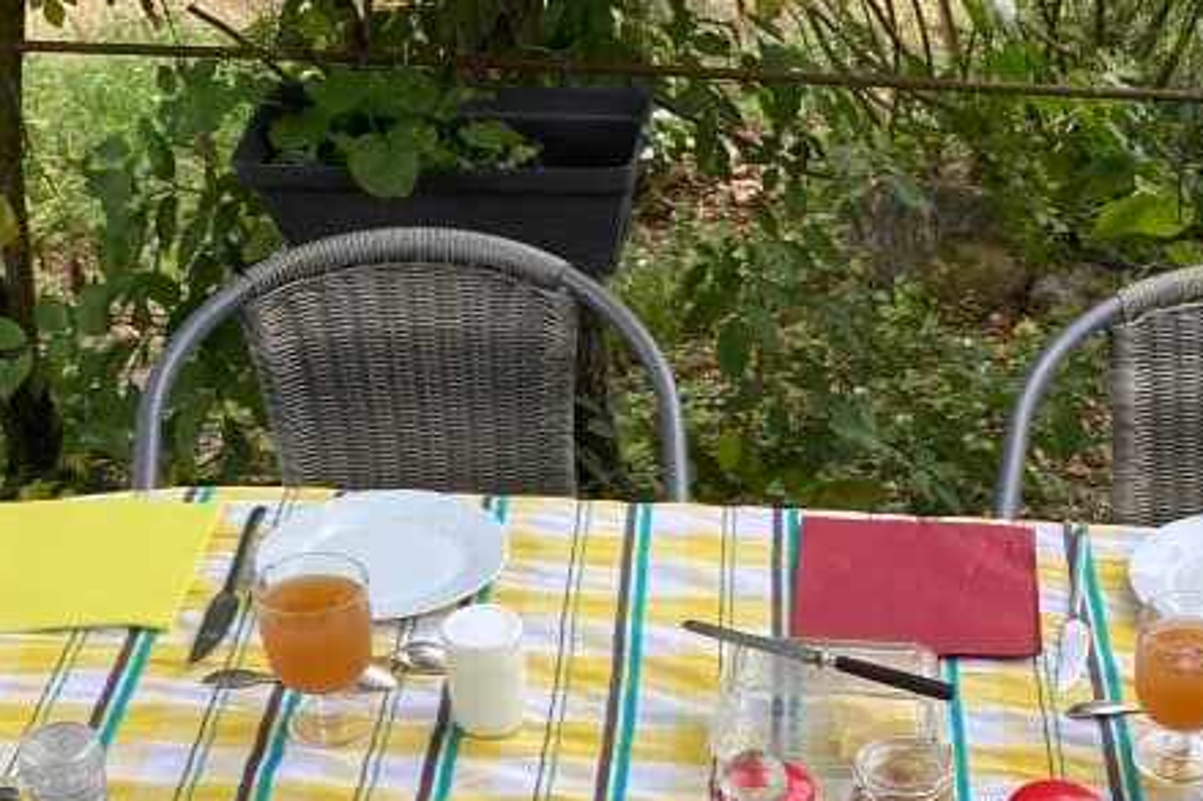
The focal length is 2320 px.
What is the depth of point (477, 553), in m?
1.940
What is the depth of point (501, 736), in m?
1.734
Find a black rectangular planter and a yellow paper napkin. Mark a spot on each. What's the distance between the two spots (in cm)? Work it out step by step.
Black rectangular planter: pixel (479, 198), depth: about 270.3 cm
Yellow paper napkin: pixel (69, 564), depth: about 190.2 cm
Difference across the image: about 52.7 cm
Depth difference = 270.3 - 190.2 = 80.1 cm
Total distance = sqrt(difference across the image^2 + depth difference^2) = sqrt(52.7^2 + 80.1^2) = 95.9 cm
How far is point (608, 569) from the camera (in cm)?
194.6
